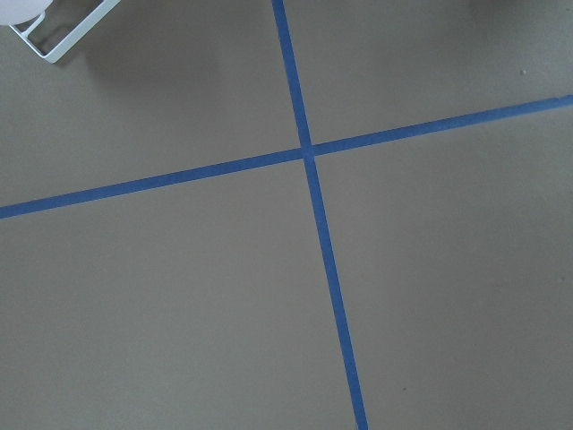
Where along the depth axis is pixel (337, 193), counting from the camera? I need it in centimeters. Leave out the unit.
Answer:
37.4
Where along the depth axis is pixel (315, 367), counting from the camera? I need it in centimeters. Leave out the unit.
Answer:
37.7
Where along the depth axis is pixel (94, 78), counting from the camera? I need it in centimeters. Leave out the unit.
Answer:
36.5
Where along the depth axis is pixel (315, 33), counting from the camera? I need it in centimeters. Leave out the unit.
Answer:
36.9
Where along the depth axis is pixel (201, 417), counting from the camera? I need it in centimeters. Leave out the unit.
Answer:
37.5
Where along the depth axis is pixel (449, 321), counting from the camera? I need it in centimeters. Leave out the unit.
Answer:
38.0
